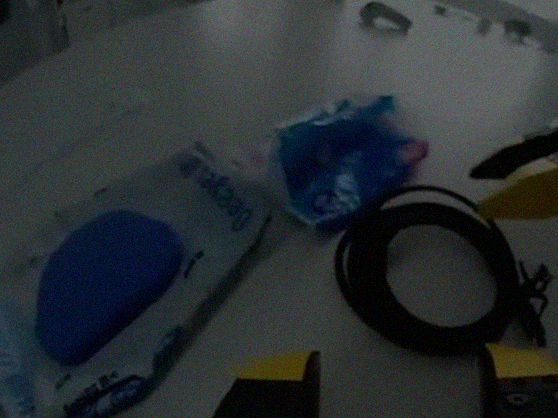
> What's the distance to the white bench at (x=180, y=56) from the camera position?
Approx. 43.6 centimetres.
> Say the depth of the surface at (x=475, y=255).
Approx. 17.5 centimetres.
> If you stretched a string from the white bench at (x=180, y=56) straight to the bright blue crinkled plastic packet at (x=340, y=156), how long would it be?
Approx. 35.1 centimetres.
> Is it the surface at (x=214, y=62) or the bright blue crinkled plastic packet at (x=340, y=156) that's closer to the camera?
The bright blue crinkled plastic packet at (x=340, y=156).
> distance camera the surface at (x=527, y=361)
Approx. 7.3 centimetres.
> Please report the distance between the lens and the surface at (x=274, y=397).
Approx. 8.3 centimetres.
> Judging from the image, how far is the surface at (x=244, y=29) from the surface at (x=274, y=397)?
Approx. 59.7 centimetres.
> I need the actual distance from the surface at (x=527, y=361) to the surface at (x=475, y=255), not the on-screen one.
Approx. 11.5 centimetres.
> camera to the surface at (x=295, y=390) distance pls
Approx. 8.7 centimetres.
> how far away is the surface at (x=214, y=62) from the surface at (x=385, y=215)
Approx. 34.3 centimetres.
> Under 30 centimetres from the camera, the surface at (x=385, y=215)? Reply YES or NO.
YES.
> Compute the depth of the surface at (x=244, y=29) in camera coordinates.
Approx. 53.4 centimetres.
